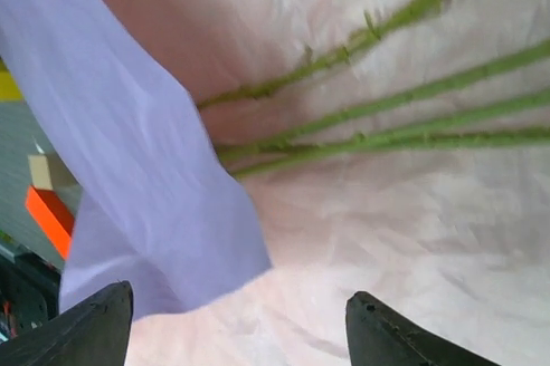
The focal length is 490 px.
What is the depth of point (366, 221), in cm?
21.5
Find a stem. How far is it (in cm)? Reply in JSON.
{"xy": [367, 37], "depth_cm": 19.3}
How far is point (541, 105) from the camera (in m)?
0.159
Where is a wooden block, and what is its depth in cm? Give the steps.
Location: (50, 176)
Edge pixels: (50, 153), (54, 189)
Apparent size = sqrt((54 - 50)**2 + (189 - 153)**2) = 36 px
Physical size ~ 2.5 cm
Distance from the camera = focal length * physical size / apparent size = 490 * 2.5 / 36 = 34.0 cm
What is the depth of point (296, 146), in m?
0.228
